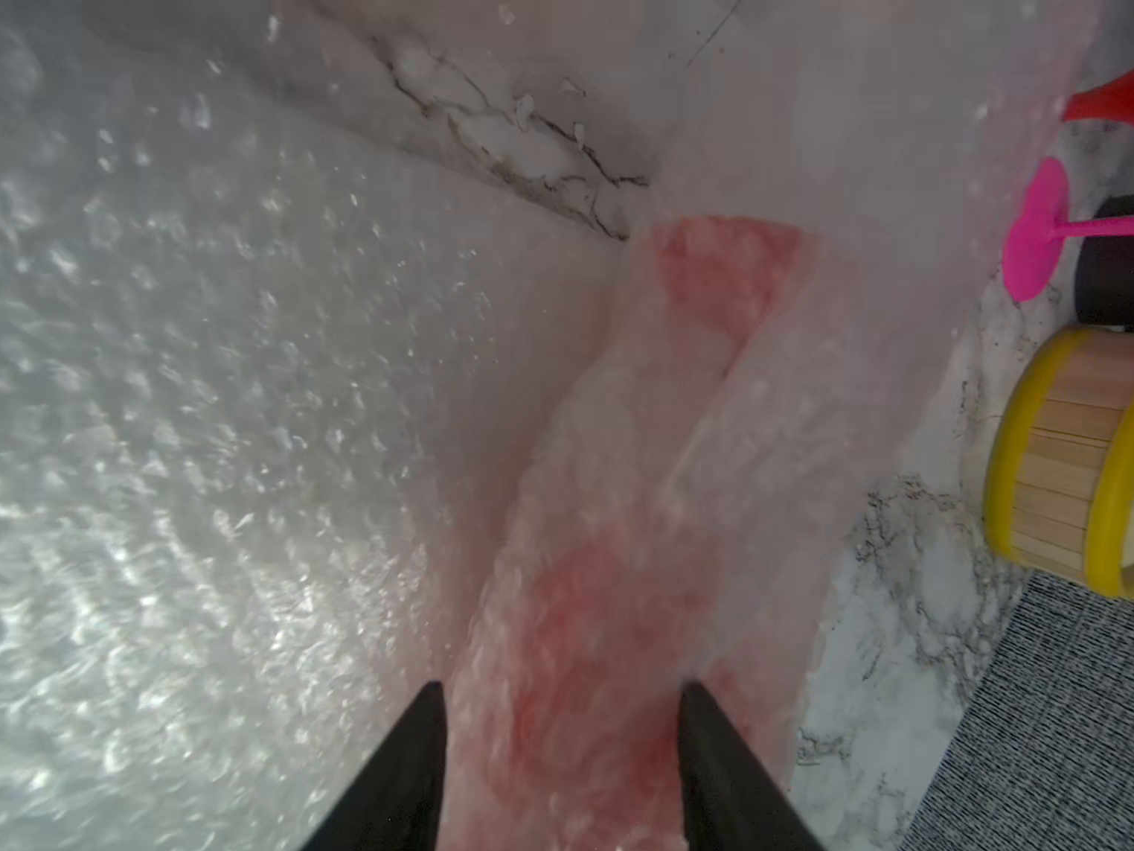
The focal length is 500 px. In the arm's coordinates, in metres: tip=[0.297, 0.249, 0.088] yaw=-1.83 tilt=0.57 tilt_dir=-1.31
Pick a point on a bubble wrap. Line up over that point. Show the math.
Bubble wrap: at (231, 345)
Spot straight below the gripper: (451, 559)
Offset right in the picture ≈ -0.053 m
Offset up in the picture ≈ 0.063 m
Picture right, in the arm's axes = (cos(yaw), sin(yaw)) = (cos(-1.83), sin(-1.83)) = (-0.256, -0.967)
Picture up, in the arm's axes = (-sin(yaw), cos(yaw)) = (0.967, -0.256)
Move = offset right × picture right + offset up × picture up = -0.053 × (-0.256, -0.967) + 0.063 × (0.967, -0.256) = (0.074, 0.035) m
New position = tip + move = (0.297, 0.249) + (0.074, 0.035) = (0.371, 0.284) m
Length of the move = √(0.074² + 0.035²) = 0.082 m
Lined up before moving (within 0.02 m)? 0.082 ≥ 0.02, so no
